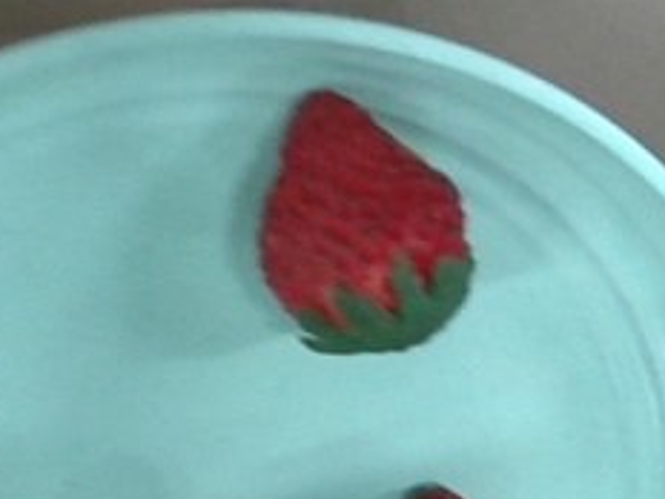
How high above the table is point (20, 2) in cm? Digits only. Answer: 0.0
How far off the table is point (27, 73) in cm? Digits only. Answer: 1.9
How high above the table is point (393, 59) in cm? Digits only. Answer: 2.1
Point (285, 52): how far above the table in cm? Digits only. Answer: 1.7
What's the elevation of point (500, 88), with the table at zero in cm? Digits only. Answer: 2.3
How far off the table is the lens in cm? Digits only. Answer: 17.6
